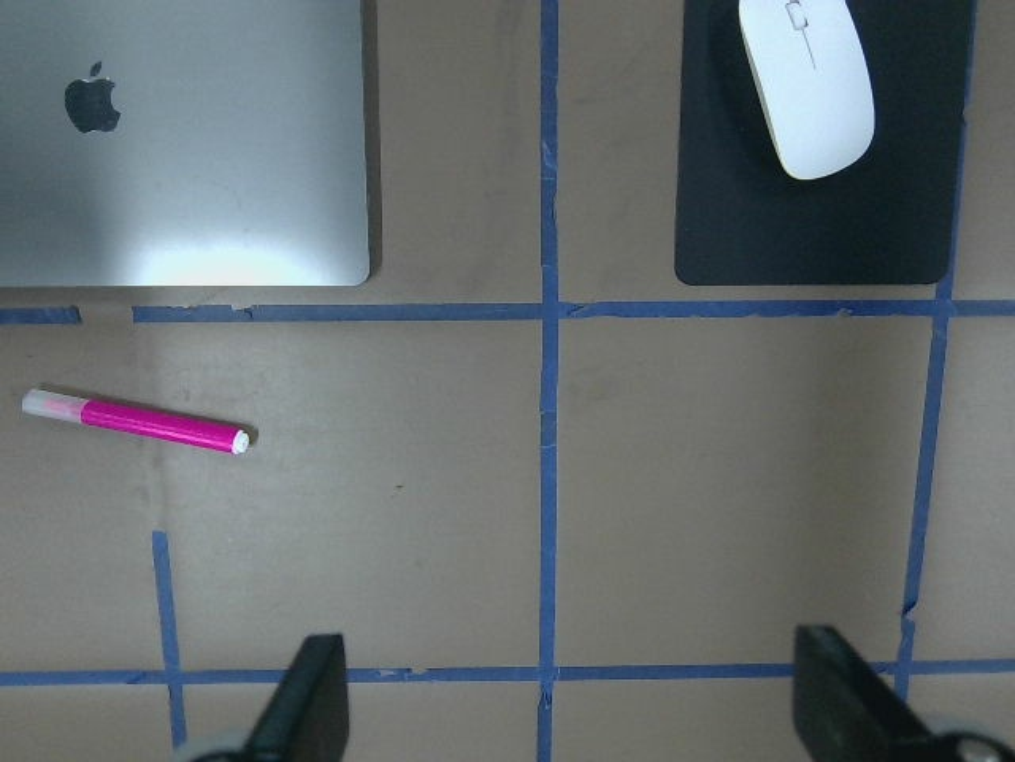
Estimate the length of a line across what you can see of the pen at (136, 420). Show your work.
True size ≈ 13.8 cm
Opposite edges: (23, 398), (248, 442)
Apparent size = √((248 − 23)² + (442 − 398)²) = 229 px
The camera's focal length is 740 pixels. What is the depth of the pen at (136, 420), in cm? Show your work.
Depth = focal length × true size ÷ apparent size = 740 × 13.8 ÷ 229 = 44.6 cm
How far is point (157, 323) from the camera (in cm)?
44.2
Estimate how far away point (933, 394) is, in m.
0.46
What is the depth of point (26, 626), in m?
0.48
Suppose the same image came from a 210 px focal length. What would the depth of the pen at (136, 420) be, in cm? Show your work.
Depth = focal length × true size ÷ apparent size = 210 × 13.8 ÷ 229 = 12.7 cm
